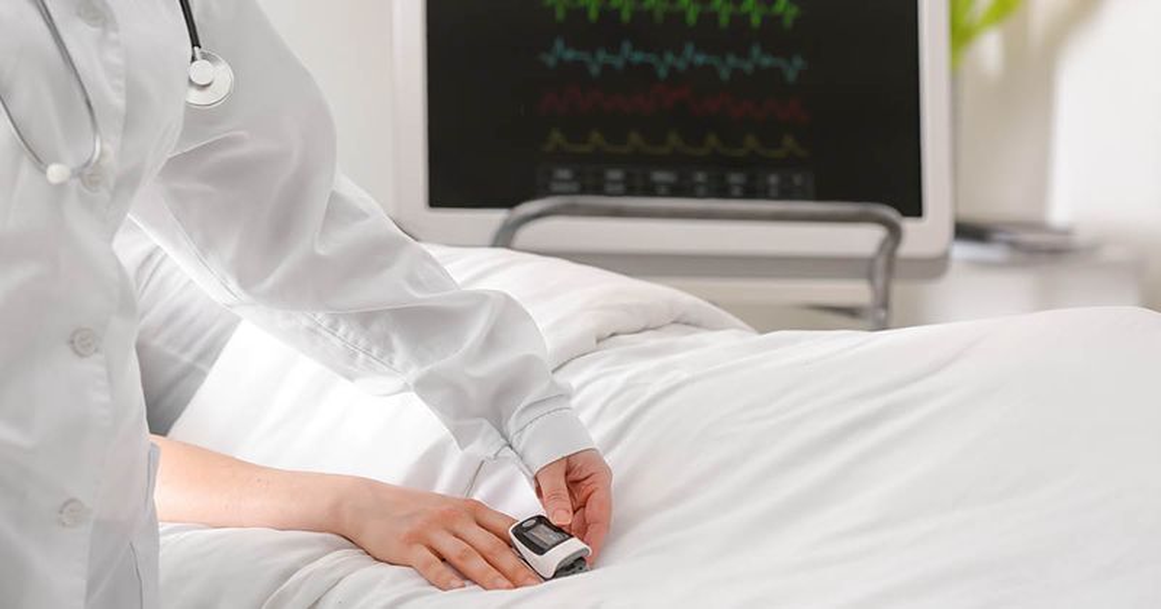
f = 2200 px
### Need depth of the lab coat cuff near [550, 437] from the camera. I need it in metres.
Depth: 2.181m.

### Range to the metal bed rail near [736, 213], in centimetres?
Its depth is about 339.7cm.

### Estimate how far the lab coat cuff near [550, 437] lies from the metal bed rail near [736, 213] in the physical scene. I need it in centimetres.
I'd say 127.6cm.

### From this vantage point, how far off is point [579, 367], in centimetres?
Point [579, 367] sits about 238.9cm away.

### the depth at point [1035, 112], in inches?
Its depth is about 150.0in.

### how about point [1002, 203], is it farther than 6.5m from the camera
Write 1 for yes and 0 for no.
0

